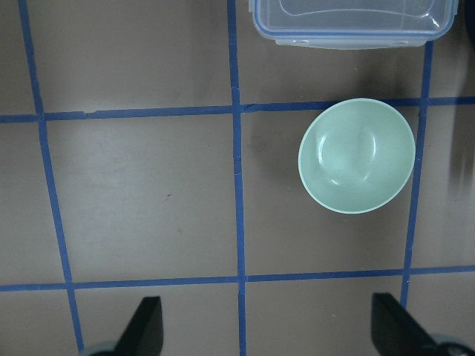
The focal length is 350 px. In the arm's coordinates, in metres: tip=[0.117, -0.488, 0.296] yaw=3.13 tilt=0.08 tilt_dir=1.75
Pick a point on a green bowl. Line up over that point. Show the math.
Green bowl: at (357, 152)
Spot straight below the gripper: (244, 178)
Gap right in the image ~ 0.147 m
Gap up in the image ~ 0.032 m
Image right, in the arm's axes = (cos(yaw), sin(yaw)) = (cos(3.13), sin(3.13)) = (-1.000, 0.012)
Image up, in the arm's axes = (-sin(yaw), cos(yaw)) = (-0.012, -1.000)
Move = gap right * image right + gap up * image up = 0.147 * (-1.000, 0.012) + 0.032 * (-0.012, -1.000) = (-0.147, -0.030) m
Target = tip + move = (0.117, -0.488) + (-0.147, -0.030) = (-0.030, -0.518) m
Length of the move = sqrt((-0.147)**2 + (-0.030)**2) = 0.150 m
Lined up before moving (within 0.02 m)? 0.150 >= 0.02, so no
